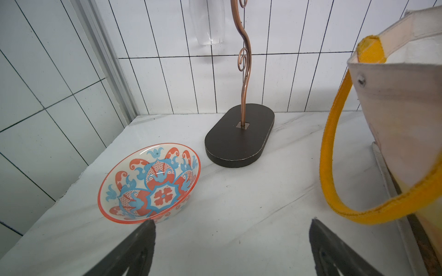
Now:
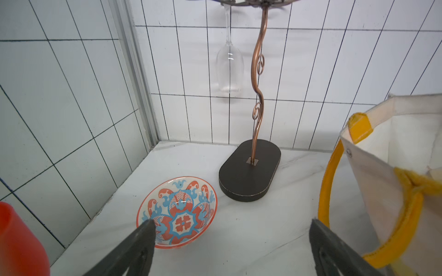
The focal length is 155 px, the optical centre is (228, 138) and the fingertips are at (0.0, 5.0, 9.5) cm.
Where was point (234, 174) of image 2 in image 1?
[222, 140]
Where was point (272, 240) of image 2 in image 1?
[269, 204]
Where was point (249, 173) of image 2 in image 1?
[239, 137]
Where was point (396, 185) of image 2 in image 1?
[437, 101]
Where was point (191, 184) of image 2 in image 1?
[170, 152]
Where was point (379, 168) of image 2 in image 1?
[410, 82]
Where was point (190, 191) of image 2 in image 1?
[170, 160]
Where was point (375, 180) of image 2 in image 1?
[403, 103]
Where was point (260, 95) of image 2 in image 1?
[246, 37]
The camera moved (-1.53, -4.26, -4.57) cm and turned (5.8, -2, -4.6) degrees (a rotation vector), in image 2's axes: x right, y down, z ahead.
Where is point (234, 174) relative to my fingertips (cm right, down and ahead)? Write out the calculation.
Same point in image 1: (222, 140)
Lens distortion: small, but non-square pixels can throw off triangulation
Estimated depth ≈ 34.8 cm
Right of the camera ≈ 1.4 cm
Down from the camera ≈ 7.5 cm
Offset = (right, down, depth) - fingertips = (1.4, 7.5, 34.8) - (0.0, 5.0, 9.5) = (1.4, 2.5, 25.3) cm
Would the fingertips close on that exact spot? no
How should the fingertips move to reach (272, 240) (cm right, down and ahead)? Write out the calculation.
Same point in image 1: (269, 204)
Lens distortion: small, but non-square pixels can throw off triangulation
Estimated depth ≈ 25.5 cm
Right of the camera ≈ 7.2 cm
Down from the camera ≈ 15.6 cm
Offset = (right, down, depth) - fingertips = (7.2, 15.6, 25.5) - (0.0, 5.0, 9.5) = (7.2, 10.6, 16.0) cm
Would the fingertips close on that exact spot? no
